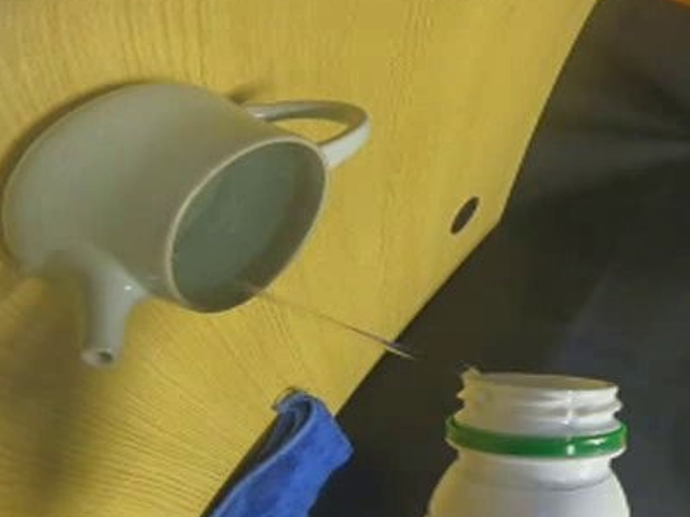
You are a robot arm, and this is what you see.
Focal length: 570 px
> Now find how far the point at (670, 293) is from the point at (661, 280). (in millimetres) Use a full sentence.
The segment joining the point at (661, 280) and the point at (670, 293) has a length of 24 mm.
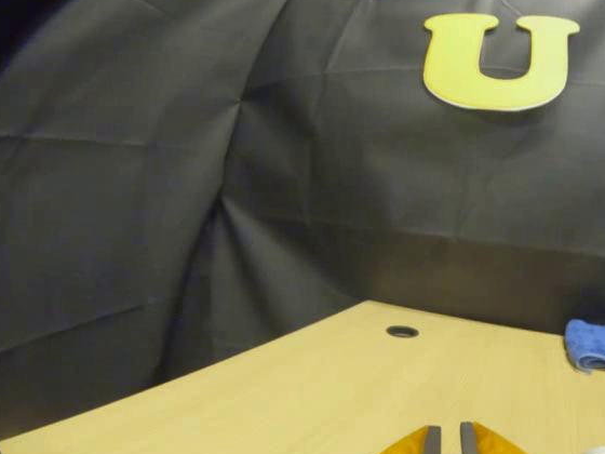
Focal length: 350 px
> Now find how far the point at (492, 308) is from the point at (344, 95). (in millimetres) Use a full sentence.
The segment joining the point at (344, 95) and the point at (492, 308) has a length of 637 mm.
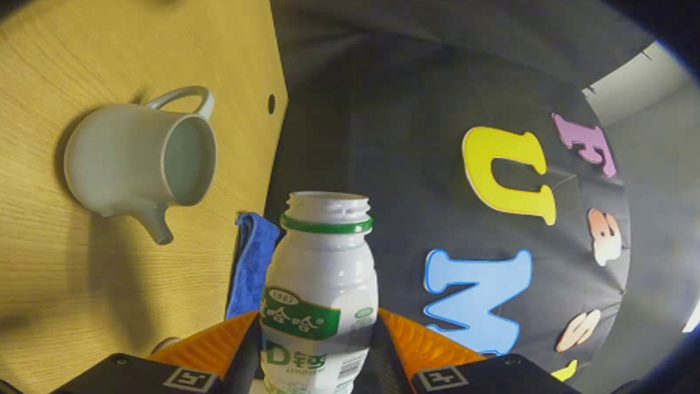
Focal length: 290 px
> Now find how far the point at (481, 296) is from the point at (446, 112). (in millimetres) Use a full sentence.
The segment joining the point at (446, 112) and the point at (481, 296) has a length of 551 mm.
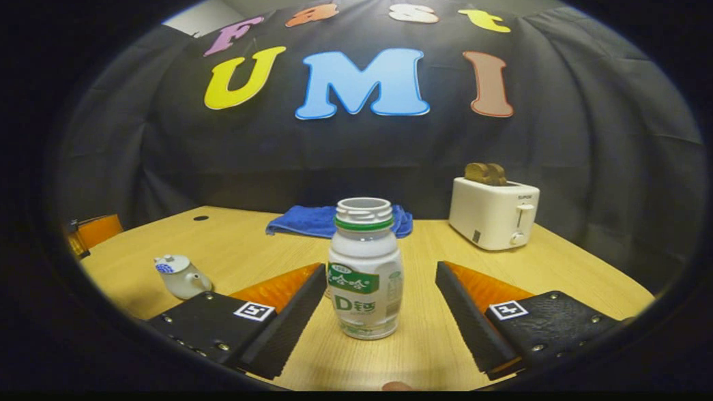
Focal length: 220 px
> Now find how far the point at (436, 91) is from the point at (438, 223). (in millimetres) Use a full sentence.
The segment joining the point at (438, 223) and the point at (436, 91) has a length of 403 mm.
